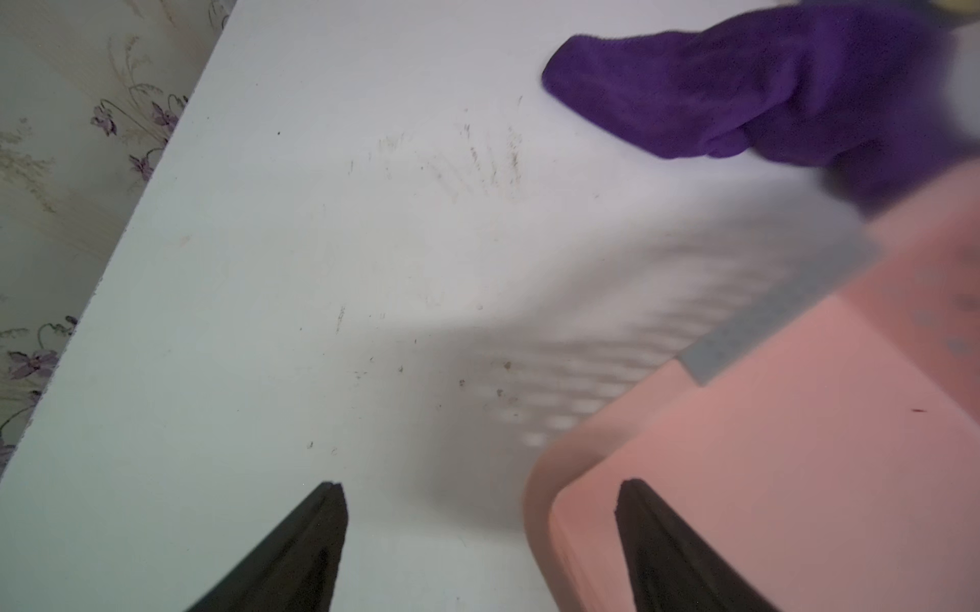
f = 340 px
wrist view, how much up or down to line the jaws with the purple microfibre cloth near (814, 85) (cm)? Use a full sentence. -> In the end effector frame, the vertical misalignment between the approach axis and the purple microfibre cloth near (814, 85) is 10.4 cm up.
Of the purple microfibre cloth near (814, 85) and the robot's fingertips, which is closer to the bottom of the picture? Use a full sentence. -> The robot's fingertips are closer to the bottom edge than the purple microfibre cloth near (814, 85).
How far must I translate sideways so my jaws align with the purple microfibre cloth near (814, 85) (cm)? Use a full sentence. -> The off-center distance of the purple microfibre cloth near (814, 85) from the gripper centerline is 20.1 cm right.
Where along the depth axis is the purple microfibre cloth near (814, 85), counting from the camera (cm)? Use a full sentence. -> The camera is separated from the purple microfibre cloth near (814, 85) by 20.8 cm.
